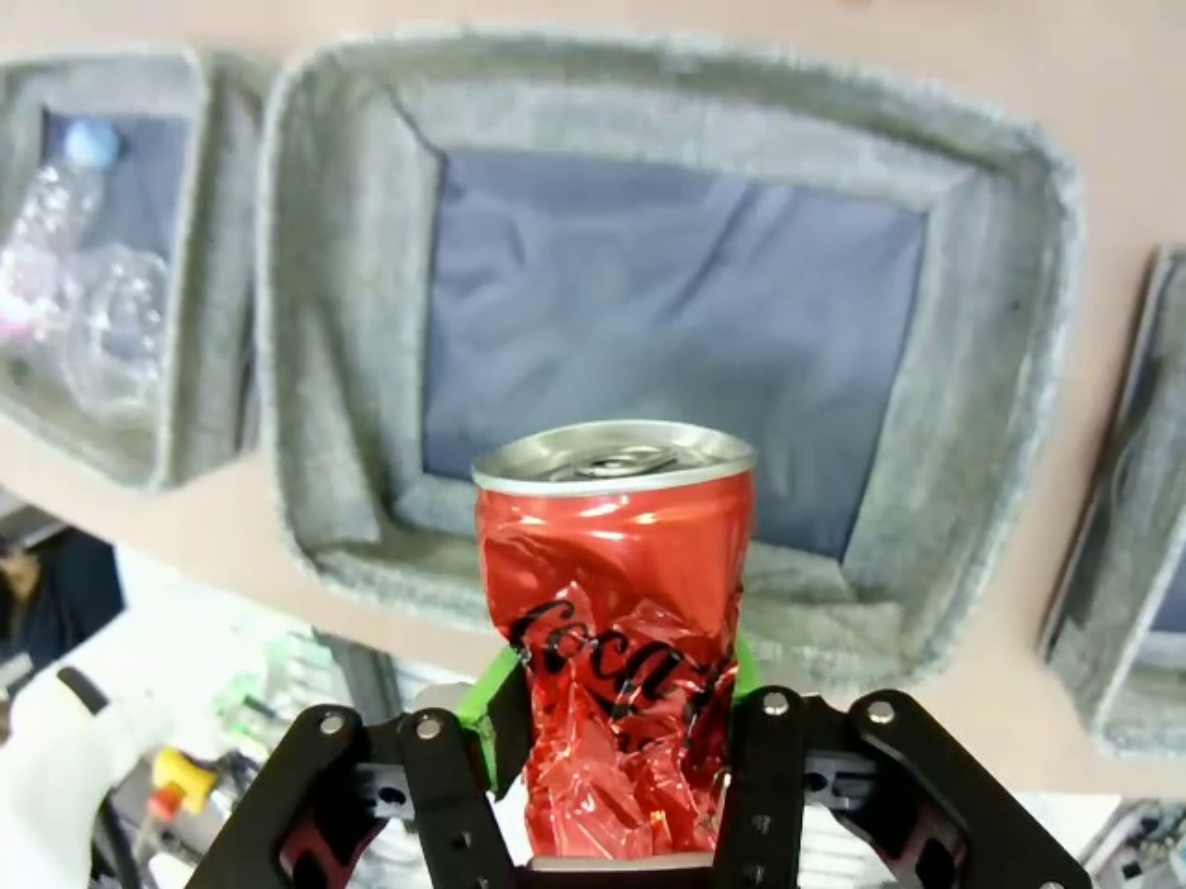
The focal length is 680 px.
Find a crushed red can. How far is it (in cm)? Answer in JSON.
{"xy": [616, 523], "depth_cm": 12.5}
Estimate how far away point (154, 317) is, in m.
0.331
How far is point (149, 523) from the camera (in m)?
0.401
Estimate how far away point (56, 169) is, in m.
0.290
